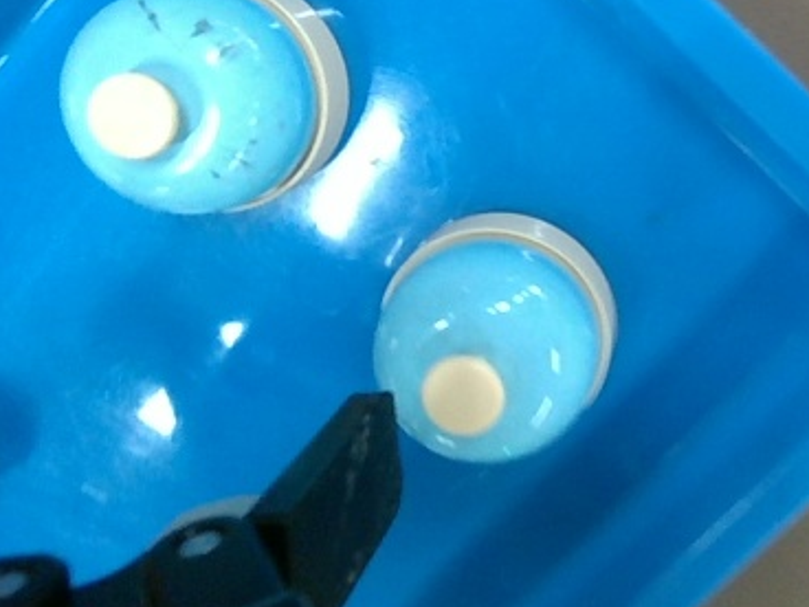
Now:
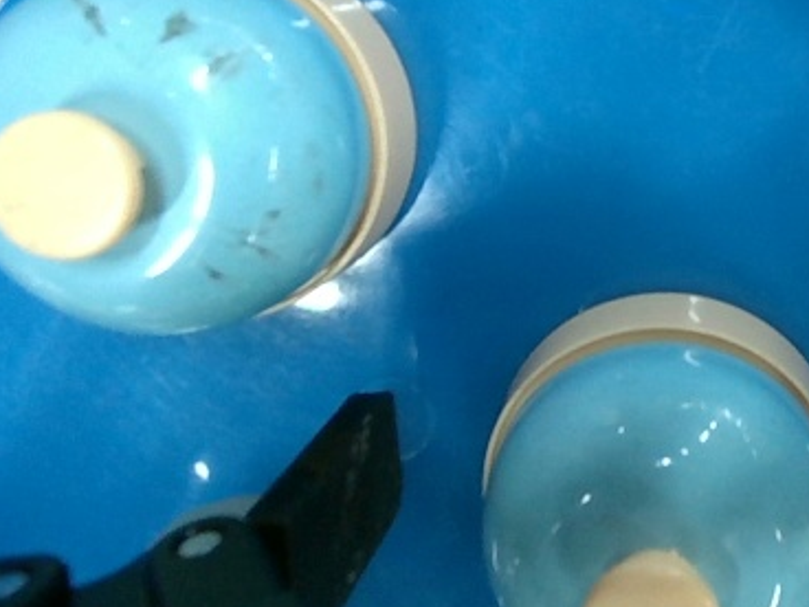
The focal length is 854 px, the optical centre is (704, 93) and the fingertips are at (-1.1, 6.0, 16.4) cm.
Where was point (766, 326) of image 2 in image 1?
[579, 245]
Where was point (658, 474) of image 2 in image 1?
[486, 316]
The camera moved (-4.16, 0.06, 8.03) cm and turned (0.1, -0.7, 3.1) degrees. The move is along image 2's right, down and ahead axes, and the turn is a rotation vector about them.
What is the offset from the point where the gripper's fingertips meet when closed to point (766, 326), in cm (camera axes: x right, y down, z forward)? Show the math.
Match in image 1: (579, 245)
Lens distortion: small
With the camera's turn undone = (579, 245) rotated by (-0.1, 0.7, -3.1) degrees = (598, 253)
Shift in x = 598 - 766 = -168 px
Pixels from centre = 598 - 704 = -106 px
Depth = (focal length * move right - pixels from centre * move ahead) / shift = (854 * (-4.16) - (-106) * 8.03) / (-168) = (-3552.64 - (-851.18)) / (-168) = -2701.46 / (-168) = 16.1 cm
Right of the camera = (x - centre x) * depth / focal length = (766 - 704) * 16.1 / 854 = 1.2 cm
Down from the camera = (y - centre y) * depth / focal length = (326 - 93) * 16.1 / 854 = 4.4 cm
Offset = (right, down, depth) - fingertips = (1.2, 4.4, 16.1) - (-1.1, 6.0, 16.4) = (2.3, -1.6, -0.3) cm
Between the fingers? maybe
